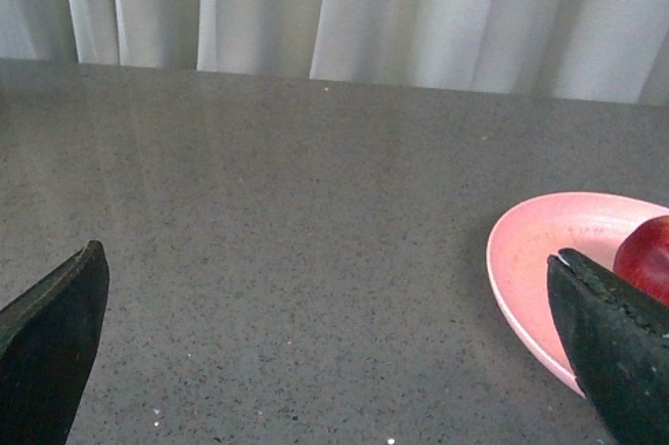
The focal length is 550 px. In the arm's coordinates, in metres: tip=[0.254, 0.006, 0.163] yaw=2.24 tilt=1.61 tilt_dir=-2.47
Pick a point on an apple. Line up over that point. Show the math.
Apple: pixel (665, 257)
Where the gripper would land: below the picture
Gap right in the picture ≈ 0.254 m
Gap up in the picture ≈ 0.202 m
Picture right, in the arm's axes = (cos(yaw), sin(yaw)) = (cos(2.24), sin(2.24)) = (-0.620, 0.784)
Picture up, in the arm's axes = (-sin(yaw), cos(yaw)) = (-0.784, -0.620)
Move = gap right · picture right + gap up · picture up = 0.254 · (-0.620, 0.784) + 0.202 · (-0.784, -0.620) = (-0.316, 0.074) m
New position = tip + move = (0.254, 0.006) + (-0.316, 0.074) = (-0.062, 0.080) m
Length of the move = √((-0.316)² + 0.074²) = 0.325 m
Lined up before moving (within 0.02 m)? 0.325 ≥ 0.02, so no
